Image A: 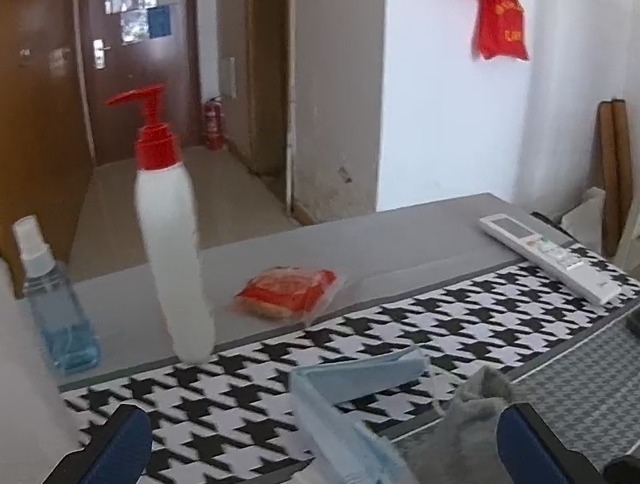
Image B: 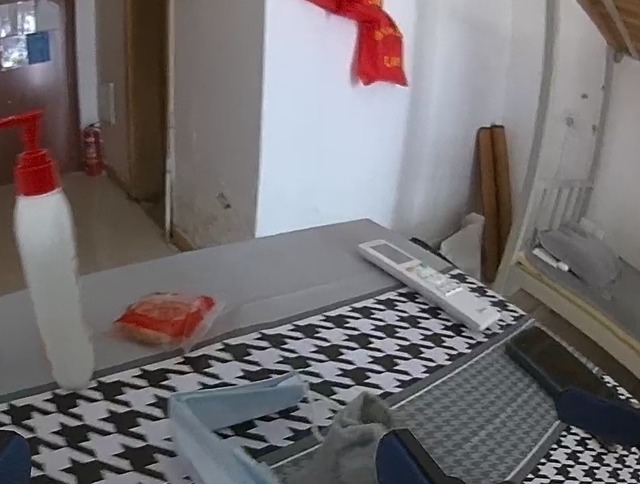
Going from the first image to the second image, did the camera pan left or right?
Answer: right
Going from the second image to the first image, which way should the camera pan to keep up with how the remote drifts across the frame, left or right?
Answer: right
